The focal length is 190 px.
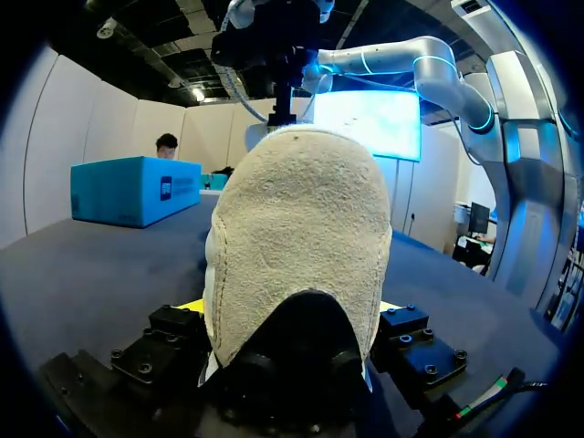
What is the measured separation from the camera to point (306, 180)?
0.07 m

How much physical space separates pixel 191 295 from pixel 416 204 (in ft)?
8.75

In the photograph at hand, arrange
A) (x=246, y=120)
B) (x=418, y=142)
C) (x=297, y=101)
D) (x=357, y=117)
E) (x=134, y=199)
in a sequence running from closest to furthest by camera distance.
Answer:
(x=134, y=199) → (x=418, y=142) → (x=357, y=117) → (x=297, y=101) → (x=246, y=120)

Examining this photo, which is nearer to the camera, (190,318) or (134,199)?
(190,318)

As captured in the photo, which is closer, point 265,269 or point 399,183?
point 265,269

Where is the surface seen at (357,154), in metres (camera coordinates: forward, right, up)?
(0.071, 0.027, 0.028)

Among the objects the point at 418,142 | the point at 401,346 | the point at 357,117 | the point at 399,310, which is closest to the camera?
the point at 401,346

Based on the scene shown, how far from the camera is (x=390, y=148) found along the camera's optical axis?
1.40 metres

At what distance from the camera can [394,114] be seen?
130.7cm

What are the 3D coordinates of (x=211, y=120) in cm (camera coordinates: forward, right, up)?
(225.3, -110.1, 142.6)

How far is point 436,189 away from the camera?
205.6 cm

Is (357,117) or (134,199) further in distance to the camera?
(357,117)

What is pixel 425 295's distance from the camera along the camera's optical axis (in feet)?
0.59

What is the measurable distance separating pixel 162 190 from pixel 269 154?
0.41m

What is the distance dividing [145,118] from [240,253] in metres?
2.86

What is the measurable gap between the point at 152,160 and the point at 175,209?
6.92 inches

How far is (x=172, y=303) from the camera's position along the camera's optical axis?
0.438ft

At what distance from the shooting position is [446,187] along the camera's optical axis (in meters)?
2.03

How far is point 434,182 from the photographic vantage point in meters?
2.04

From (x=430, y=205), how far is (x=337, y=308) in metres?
2.80

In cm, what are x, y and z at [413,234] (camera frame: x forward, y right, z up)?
(222.1, 166.3, -14.3)

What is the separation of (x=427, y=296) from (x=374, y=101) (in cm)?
179.3

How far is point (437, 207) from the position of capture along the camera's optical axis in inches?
82.93
